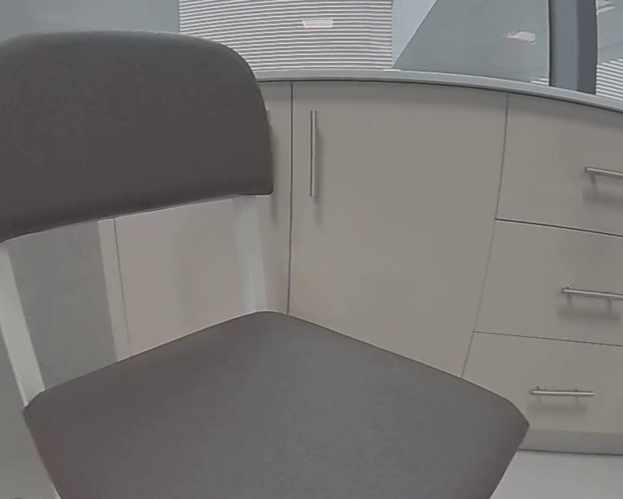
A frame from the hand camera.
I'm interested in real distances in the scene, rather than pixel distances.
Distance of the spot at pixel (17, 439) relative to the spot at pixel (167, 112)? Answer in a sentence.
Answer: The distance is about 596 millimetres.
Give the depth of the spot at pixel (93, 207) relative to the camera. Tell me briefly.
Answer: Looks like 371 millimetres.
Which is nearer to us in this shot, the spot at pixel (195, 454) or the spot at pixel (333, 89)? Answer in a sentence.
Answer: The spot at pixel (195, 454) sits closer.
